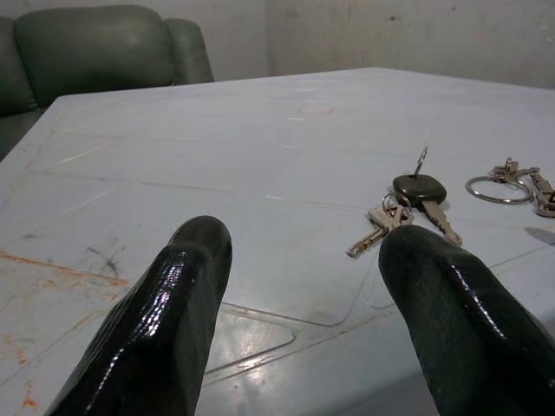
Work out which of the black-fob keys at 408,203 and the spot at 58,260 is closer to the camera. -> the spot at 58,260
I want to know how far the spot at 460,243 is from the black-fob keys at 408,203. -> about 5.0 cm
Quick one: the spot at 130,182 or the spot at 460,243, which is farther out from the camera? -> the spot at 130,182
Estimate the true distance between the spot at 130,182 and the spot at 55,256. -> about 11.1 cm
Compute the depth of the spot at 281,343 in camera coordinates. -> about 15.2 cm
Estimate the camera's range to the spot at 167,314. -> about 6.1 cm
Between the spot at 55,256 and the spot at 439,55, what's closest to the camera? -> the spot at 55,256
